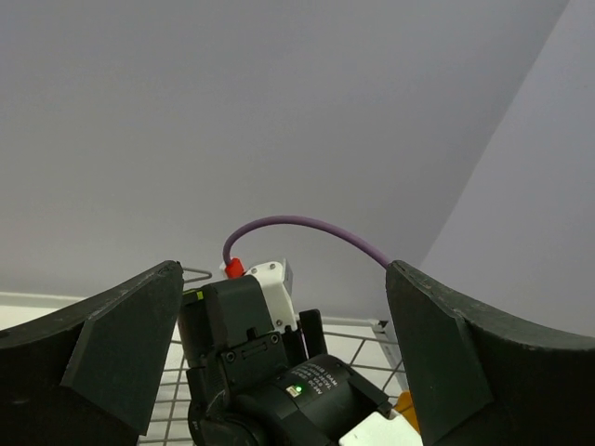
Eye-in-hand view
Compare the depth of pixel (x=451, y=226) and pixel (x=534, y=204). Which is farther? pixel (x=451, y=226)
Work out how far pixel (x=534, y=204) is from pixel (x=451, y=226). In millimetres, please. 188
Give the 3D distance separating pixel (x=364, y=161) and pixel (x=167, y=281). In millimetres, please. 585
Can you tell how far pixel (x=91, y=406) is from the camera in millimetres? 84
